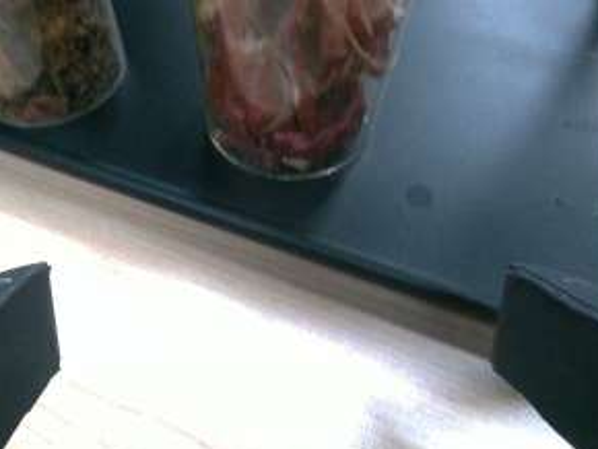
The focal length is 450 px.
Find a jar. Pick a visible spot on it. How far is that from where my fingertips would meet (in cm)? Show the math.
Where the fingertips would meet: at (271, 272), depth ≈ 11.2 cm
Jar: at (295, 54), depth ≈ 12.2 cm
Ahead = object depth - fingertip depth = 12.2 - 11.2 = 1.0 cm
Right of the fingertips ≈ 0.7 cm
Down from the fingertips ≈ -5.9 cm
Distance = √(ahead² + right² + down²) = √(1.0² + 0.7² + (-5.9)²) = 6.0 cm
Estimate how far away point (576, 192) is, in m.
0.15
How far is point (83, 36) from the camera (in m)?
0.16
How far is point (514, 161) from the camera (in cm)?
16.1
